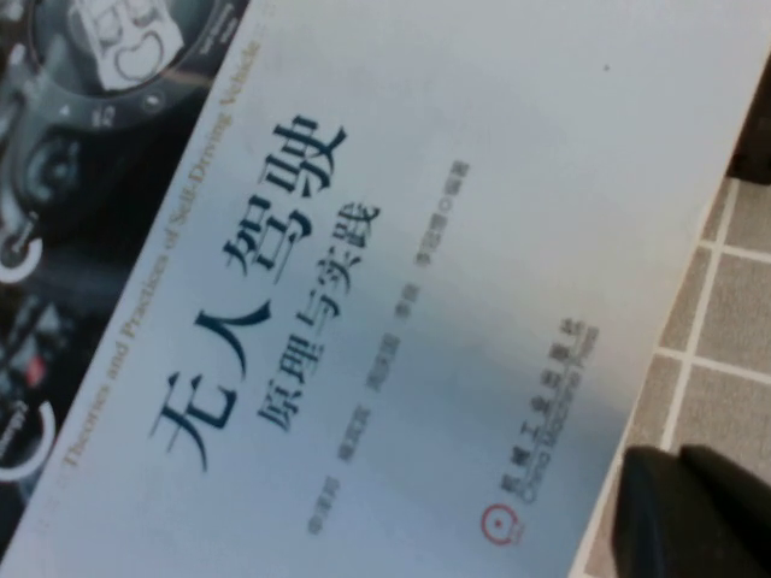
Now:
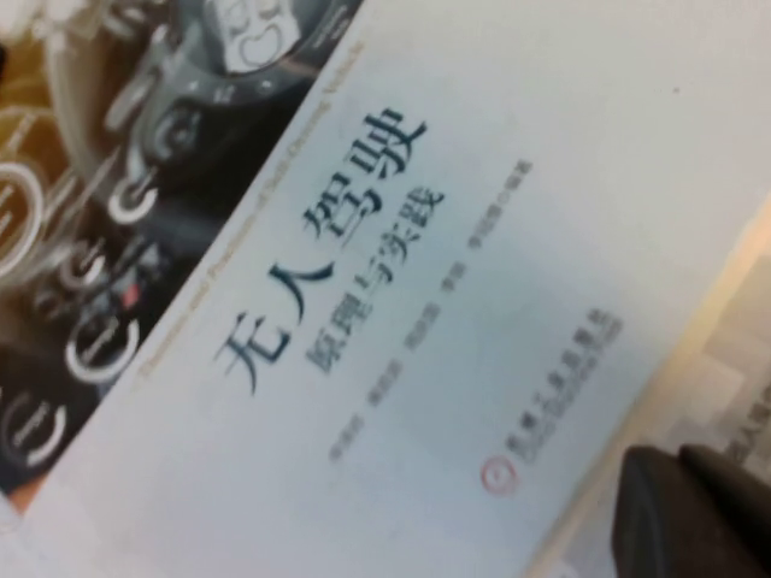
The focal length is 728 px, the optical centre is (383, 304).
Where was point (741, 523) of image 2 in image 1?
on the gripper
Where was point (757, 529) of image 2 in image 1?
on the gripper
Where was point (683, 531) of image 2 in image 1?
on the gripper
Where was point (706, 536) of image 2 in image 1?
on the gripper
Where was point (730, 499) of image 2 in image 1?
on the gripper
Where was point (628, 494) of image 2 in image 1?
on the gripper
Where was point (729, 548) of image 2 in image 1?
on the gripper
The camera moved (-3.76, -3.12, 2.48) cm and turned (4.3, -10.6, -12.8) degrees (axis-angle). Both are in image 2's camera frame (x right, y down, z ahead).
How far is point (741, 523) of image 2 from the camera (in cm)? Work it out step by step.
Same point in image 1: it moves with the camera, so can't triangulate
Estimated depth: about 9.1 cm
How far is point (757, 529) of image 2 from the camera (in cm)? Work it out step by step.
Same point in image 1: it moves with the camera, so can't triangulate
Estimated depth: about 8.9 cm
